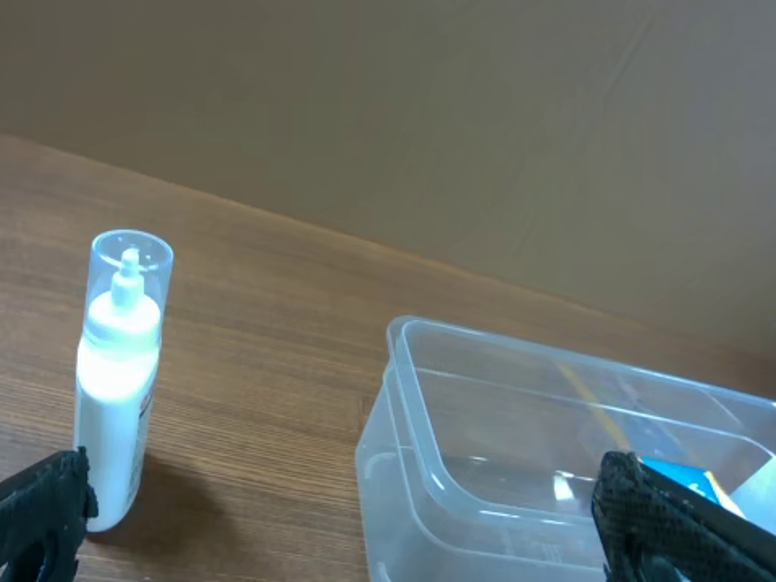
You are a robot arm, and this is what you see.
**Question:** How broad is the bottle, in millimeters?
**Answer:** 28 millimetres

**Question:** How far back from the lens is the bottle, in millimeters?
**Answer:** 198 millimetres

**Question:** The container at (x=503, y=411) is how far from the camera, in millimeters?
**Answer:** 345 millimetres

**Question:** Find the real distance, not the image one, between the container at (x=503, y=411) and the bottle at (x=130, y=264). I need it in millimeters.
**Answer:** 252 millimetres

